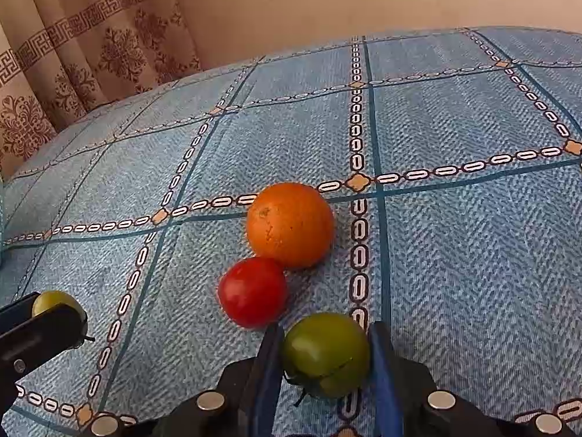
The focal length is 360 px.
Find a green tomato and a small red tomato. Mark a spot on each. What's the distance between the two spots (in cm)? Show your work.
Green tomato: at (324, 352), depth ~ 10.6 cm
Small red tomato: at (253, 289), depth ~ 13.3 cm
Offset in the image plane ~ 3.1 cm
Depth offset = 13.3 - 10.6 = 2.7 cm
Straight-line distance = sqrt(offset in the image plane**2 + depth offset**2) = sqrt(3.1**2 + 2.7**2) = 4.1 cm
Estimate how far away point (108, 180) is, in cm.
25.8
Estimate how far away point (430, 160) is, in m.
0.188
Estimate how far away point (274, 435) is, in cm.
11.5
